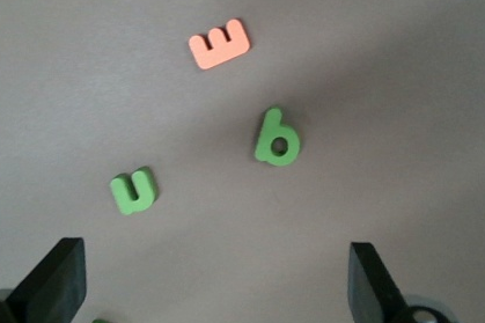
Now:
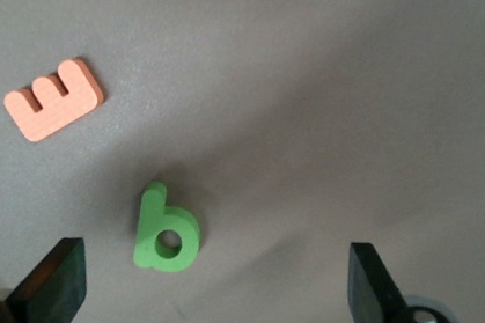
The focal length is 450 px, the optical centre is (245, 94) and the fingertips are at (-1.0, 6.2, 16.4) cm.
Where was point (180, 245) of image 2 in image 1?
[287, 148]
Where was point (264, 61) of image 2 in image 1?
[355, 35]
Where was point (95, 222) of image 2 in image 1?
[232, 128]
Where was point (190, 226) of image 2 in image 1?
[295, 136]
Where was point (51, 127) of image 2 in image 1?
[215, 61]
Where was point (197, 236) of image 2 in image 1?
[298, 144]
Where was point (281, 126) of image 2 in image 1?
[361, 79]
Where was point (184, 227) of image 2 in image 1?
[291, 136]
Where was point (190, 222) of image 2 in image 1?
[295, 134]
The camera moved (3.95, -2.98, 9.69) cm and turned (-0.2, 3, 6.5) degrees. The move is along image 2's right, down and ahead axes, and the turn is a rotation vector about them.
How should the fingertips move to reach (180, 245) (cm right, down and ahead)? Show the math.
In image 1: (287, 148)
Lens distortion: small
Without the rotation = (287, 148) rotated by (0.2, -3, -6.5) degrees = (269, 142)
Parallax in y = 142 - 245 = -103 px
Pixels from centre = 142 - 94 = 48 px
Depth = (focal length · move down - pixels from centre · move ahead) / parallax = (450 · (-2.98) - 48 · 9.69) / (-103) = (-1341 - 465.12) / (-103) = -1806.12 / (-103) = 17.5 cm
Right of the camera = (x - centre x) · depth / focal length = (180 - 245) · 17.5 / 450 = -2.5 cm
Down from the camera = (y - centre y) · depth / focal length = (245 - 94) · 17.5 / 450 = 5.9 cm
Offset = (right, down, depth) - fingertips = (-2.5, 5.9, 17.5) - (-1.0, 6.2, 16.4) = (-1.5, -0.3, 1.1) cm
Between the fingers? maybe
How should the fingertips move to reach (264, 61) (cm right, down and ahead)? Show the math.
In image 1: (355, 35)
Lens distortion: small
Without the rotation = (355, 35) rotated by (0.2, -3, -6.5) degrees = (323, 23)
Parallax in x = 323 - 264 = 59 px
Pixels from centre = 323 - 245 = 78 px
Depth = (focal length · move right - pixels from centre · move ahead) / parallax = (450 · 3.95 - 78 · 9.69) / 59 = (1777.5 - 755.82) / 59 = 1021.68 / 59 = 17.3 cm
Right of the camera = (x - centre x) · depth / focal length = (264 - 245) · 17.3 / 450 = 0.7 cm
Down from the camera = (y - centre y) · depth / focal length = (61 - 94) · 17.3 / 450 = -1.3 cm
Offset = (right, down, depth) - fingertips = (0.7, -1.3, 17.3) - (-1.0, 6.2, 16.4) = (1.7, -7.5, 0.9) cm
Between the fingers? no
